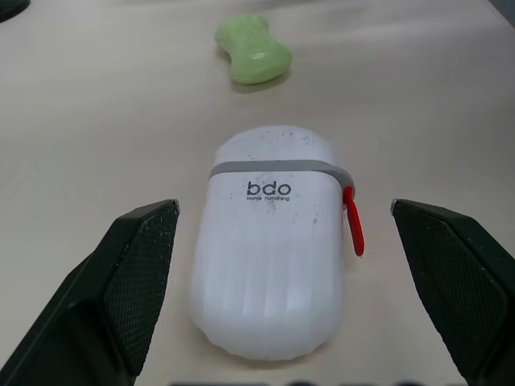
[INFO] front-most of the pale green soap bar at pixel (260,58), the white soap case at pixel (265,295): white soap case
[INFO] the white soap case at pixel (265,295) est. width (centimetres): 6.0
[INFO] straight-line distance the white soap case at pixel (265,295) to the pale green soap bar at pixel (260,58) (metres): 0.185
